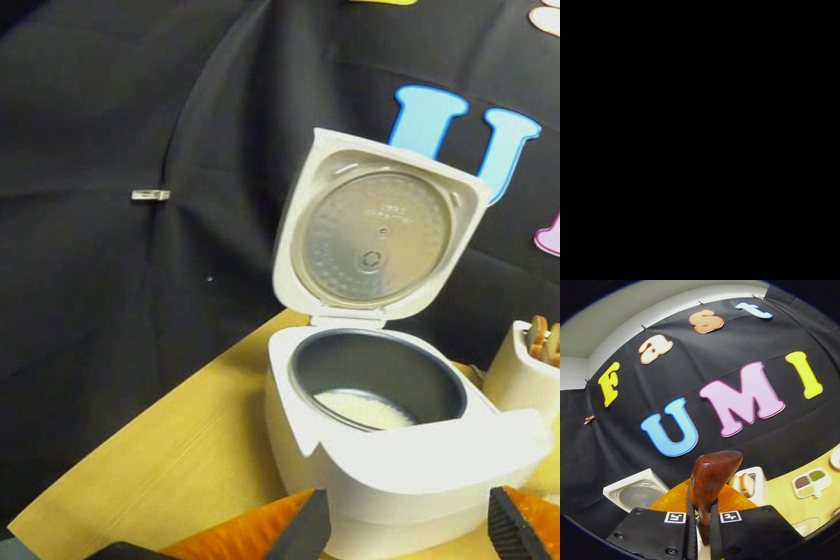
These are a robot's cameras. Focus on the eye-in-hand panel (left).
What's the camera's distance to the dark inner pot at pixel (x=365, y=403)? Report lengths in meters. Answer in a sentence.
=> Along the camera's viewing axis, the dark inner pot at pixel (x=365, y=403) is 0.462m out.
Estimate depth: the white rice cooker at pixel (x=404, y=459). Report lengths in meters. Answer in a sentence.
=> The distance from the camera to the white rice cooker at pixel (x=404, y=459) is 0.209m.
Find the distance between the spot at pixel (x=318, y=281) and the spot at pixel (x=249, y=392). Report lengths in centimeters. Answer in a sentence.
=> The Euclidean distance from the spot at pixel (x=318, y=281) to the spot at pixel (x=249, y=392) measures 23.6cm.
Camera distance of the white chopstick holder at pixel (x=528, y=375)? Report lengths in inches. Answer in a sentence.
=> Relative to the camera, the white chopstick holder at pixel (x=528, y=375) sits at a depth of 17.0in.
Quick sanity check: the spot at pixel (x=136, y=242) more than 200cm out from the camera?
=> No
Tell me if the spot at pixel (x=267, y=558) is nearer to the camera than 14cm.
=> Yes
